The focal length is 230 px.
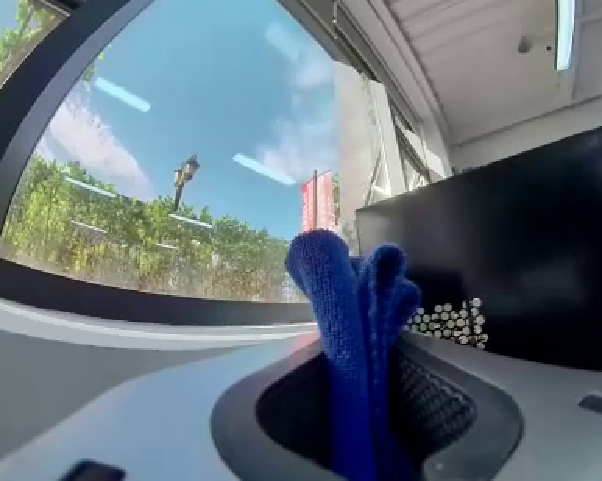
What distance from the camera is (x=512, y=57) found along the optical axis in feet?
5.103

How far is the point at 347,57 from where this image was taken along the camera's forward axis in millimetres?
1394

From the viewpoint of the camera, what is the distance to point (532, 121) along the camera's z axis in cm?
211.7

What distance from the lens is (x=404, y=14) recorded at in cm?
152.3

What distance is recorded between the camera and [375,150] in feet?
5.226

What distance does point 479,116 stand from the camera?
254.6cm

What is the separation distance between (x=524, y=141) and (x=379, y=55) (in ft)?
8.282

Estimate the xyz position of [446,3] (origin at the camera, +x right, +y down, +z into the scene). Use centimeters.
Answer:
(124.1, -225.0, 129.5)

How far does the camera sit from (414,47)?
184.2 centimetres

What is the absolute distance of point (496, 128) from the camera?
2476 millimetres

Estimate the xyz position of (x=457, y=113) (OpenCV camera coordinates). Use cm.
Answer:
(218.2, -183.4, 258.9)

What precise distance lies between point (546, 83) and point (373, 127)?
2.958m

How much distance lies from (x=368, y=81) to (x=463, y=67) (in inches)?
57.00

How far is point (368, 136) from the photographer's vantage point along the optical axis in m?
1.547

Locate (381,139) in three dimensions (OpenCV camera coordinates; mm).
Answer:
(624, -814, 1711)

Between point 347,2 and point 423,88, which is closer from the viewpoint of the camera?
point 347,2

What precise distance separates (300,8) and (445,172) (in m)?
2.092

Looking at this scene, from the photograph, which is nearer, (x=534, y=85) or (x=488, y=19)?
(x=488, y=19)

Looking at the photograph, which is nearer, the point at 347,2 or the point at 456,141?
the point at 347,2

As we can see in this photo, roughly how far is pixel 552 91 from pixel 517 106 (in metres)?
0.621

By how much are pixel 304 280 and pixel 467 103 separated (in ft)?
12.256
